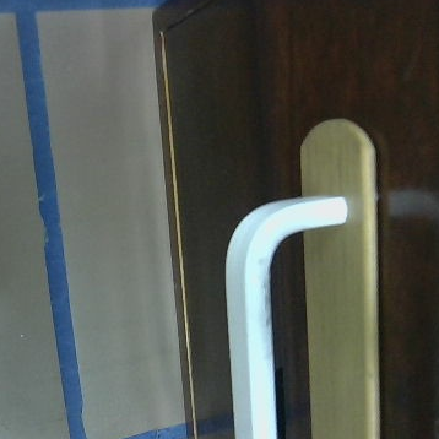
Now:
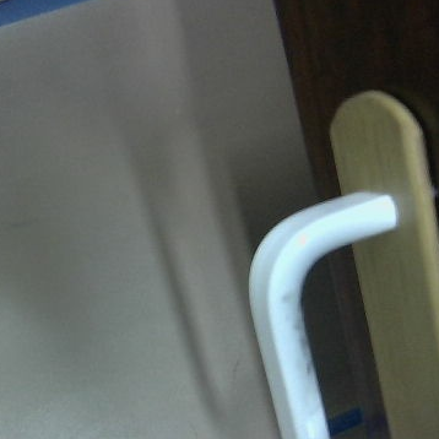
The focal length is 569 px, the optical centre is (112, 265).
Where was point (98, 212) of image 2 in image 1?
out of view
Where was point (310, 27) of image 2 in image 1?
moved
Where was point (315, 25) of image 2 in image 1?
moved
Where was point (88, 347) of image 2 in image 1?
out of view
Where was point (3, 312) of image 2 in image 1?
out of view
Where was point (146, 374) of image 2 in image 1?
out of view
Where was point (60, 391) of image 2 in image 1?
out of view
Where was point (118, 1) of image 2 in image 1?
out of view
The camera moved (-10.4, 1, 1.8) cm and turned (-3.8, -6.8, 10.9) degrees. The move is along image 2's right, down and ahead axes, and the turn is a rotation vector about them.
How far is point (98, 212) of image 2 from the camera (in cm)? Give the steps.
In image 1: out of view, so can't triangulate
Depth by eye: about 25.9 cm
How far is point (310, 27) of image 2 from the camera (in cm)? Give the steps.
In image 1: it moved, so can't triangulate
Depth by eye: about 16.0 cm
